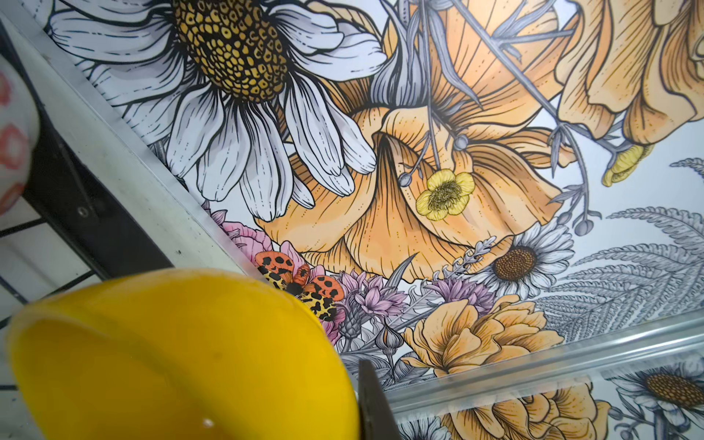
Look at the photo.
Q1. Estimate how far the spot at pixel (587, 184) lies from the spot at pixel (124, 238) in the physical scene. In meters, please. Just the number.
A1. 0.421

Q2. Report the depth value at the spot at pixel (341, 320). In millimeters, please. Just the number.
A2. 396

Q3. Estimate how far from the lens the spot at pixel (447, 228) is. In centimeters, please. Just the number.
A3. 30.4

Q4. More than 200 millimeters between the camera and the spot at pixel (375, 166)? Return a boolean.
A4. true

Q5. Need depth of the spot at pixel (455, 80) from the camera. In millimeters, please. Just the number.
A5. 228

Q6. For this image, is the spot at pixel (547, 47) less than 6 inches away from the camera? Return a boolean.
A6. false

